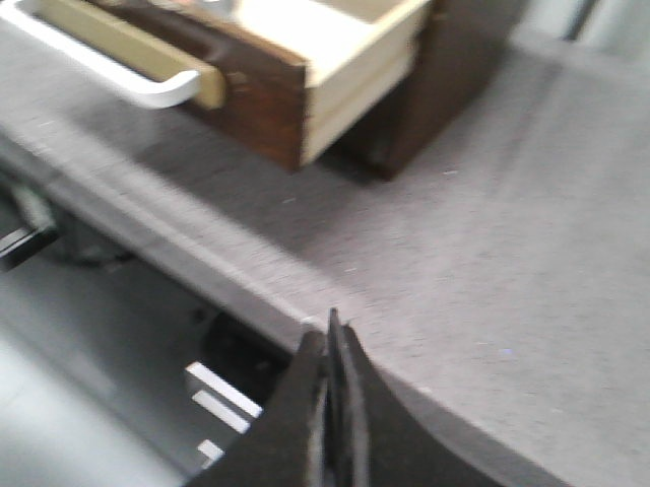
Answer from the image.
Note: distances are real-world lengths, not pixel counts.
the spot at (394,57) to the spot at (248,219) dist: 17.8 cm.
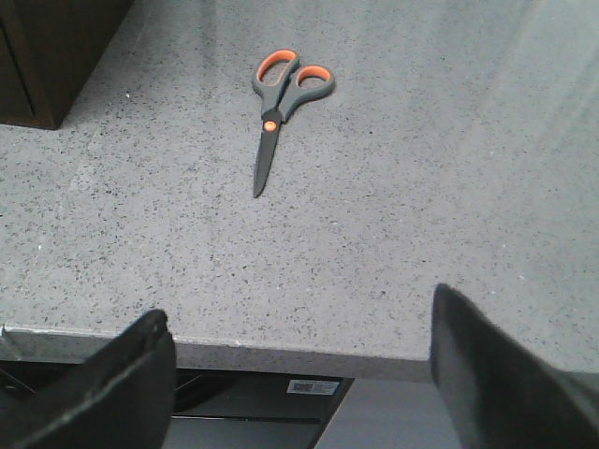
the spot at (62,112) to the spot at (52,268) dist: 14.8 cm.
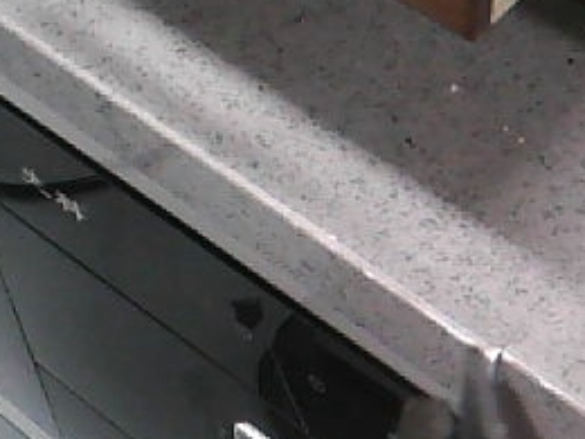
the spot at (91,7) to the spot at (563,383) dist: 25.7 cm.
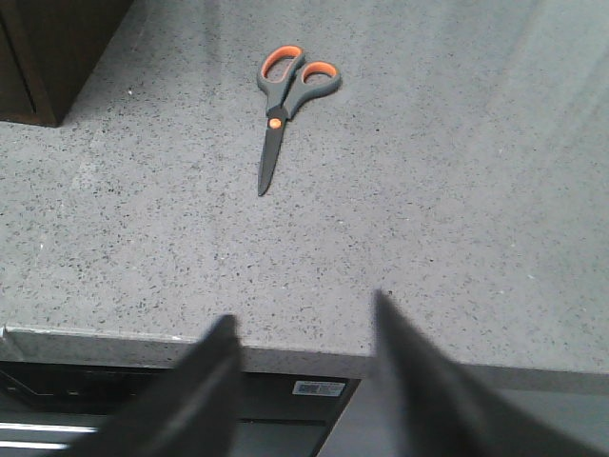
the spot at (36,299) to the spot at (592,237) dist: 40.2 cm.
